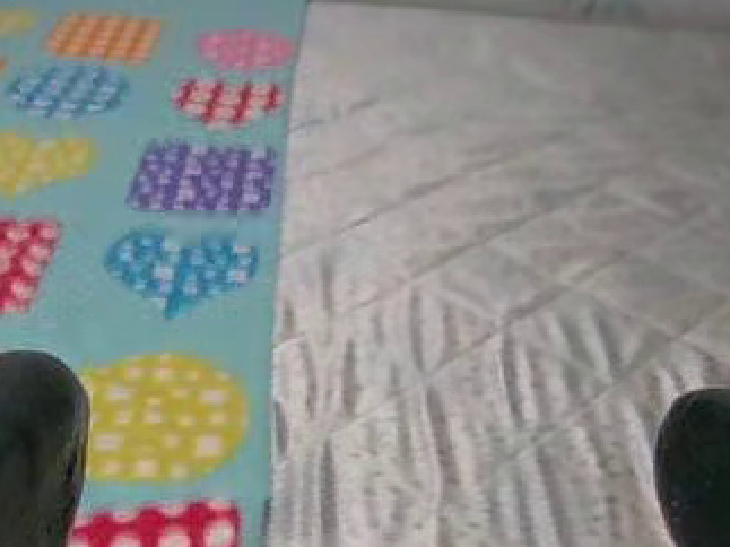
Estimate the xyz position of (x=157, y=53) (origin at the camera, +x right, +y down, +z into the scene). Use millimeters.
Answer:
(-251, -263, 1134)

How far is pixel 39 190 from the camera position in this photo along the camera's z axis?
2.770 ft

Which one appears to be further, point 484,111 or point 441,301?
point 484,111

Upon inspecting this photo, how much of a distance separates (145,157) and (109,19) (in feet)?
1.215

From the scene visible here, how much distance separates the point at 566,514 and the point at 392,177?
0.450m

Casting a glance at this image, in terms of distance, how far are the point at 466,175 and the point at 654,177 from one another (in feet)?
0.653

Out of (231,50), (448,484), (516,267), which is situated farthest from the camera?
(231,50)

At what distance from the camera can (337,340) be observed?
706 mm

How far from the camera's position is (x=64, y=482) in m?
0.095

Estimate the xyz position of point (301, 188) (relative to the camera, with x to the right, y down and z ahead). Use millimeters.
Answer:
(-61, -80, 902)

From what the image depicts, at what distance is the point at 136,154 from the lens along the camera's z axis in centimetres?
92.3

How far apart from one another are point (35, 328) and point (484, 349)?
13.27 inches

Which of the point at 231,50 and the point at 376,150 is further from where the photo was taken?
the point at 231,50

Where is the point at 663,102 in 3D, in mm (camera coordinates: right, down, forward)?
(360, -204, 1169)

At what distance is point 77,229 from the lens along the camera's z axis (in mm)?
797

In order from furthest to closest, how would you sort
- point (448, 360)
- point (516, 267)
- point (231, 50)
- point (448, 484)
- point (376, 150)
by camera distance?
point (231, 50)
point (376, 150)
point (516, 267)
point (448, 360)
point (448, 484)

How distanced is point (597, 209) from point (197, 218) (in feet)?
1.259

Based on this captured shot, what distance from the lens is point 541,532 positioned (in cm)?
55.8

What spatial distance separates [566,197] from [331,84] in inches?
13.16

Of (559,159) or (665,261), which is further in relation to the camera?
(559,159)

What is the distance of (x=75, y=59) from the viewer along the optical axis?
3.588ft

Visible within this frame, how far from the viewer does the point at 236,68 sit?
1122 mm

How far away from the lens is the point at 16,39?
3.667 ft
